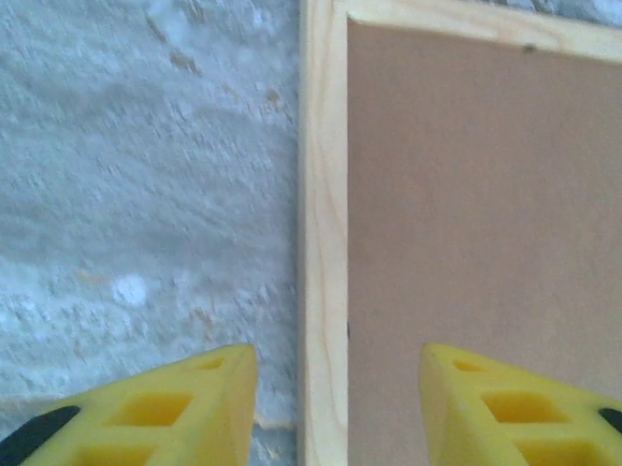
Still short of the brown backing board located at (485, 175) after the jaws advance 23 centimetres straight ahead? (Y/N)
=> N.
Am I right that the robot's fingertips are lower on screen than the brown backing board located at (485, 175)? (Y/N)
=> Y.
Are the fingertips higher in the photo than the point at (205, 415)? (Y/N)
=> Y.
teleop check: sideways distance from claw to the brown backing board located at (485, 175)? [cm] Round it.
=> Right: 6 centimetres.
